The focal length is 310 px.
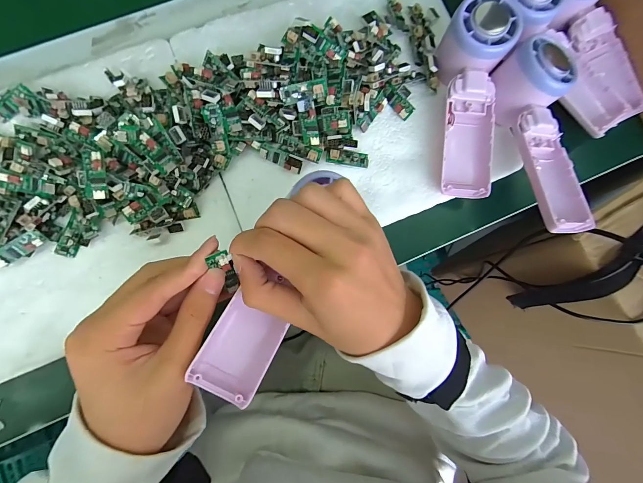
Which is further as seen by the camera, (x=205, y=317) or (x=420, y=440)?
(x=420, y=440)

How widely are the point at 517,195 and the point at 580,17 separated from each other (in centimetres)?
17.0

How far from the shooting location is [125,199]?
9.95 inches

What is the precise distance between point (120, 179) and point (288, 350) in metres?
0.258

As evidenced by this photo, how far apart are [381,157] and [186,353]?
0.226m

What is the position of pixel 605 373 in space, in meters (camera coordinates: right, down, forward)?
(0.342, 0.159, 0.368)

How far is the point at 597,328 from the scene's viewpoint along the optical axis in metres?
0.334

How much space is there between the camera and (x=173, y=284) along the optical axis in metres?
0.185

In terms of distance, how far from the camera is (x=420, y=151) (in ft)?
0.951

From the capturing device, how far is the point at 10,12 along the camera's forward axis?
626 millimetres

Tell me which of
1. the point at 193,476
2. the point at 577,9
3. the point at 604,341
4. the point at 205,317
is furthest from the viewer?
the point at 604,341

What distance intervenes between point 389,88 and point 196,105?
172 mm

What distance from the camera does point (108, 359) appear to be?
168 millimetres

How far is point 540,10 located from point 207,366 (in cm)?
39.3

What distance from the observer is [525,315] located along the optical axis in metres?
0.426

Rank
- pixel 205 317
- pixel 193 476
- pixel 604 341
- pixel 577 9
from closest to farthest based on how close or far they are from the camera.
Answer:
pixel 205 317 → pixel 193 476 → pixel 577 9 → pixel 604 341

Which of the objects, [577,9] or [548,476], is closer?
[548,476]

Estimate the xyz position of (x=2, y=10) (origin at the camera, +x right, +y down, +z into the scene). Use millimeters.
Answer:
(-646, -468, 620)

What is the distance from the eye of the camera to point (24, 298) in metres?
0.255

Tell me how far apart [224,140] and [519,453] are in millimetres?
351

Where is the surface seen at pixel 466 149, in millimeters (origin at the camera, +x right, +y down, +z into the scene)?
(134, -85, 283)

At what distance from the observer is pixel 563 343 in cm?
40.4
